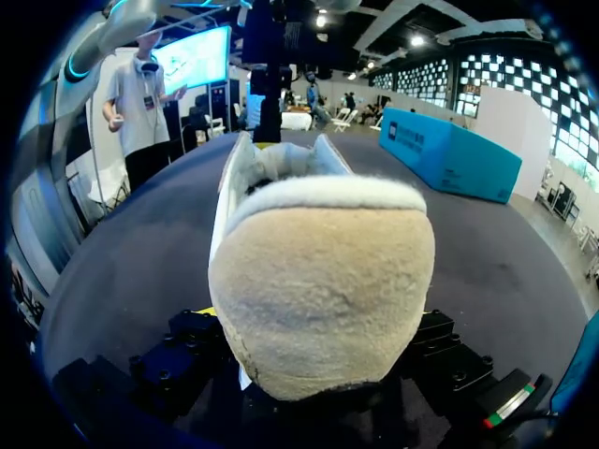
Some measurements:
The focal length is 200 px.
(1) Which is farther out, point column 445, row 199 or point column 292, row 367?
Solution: Point column 445, row 199.
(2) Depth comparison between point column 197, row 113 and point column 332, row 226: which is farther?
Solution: Point column 197, row 113.
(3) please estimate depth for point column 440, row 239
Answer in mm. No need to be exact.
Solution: About 208 mm.
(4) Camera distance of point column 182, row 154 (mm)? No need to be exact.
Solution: About 2478 mm.
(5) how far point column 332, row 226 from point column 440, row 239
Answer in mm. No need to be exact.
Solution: About 222 mm.
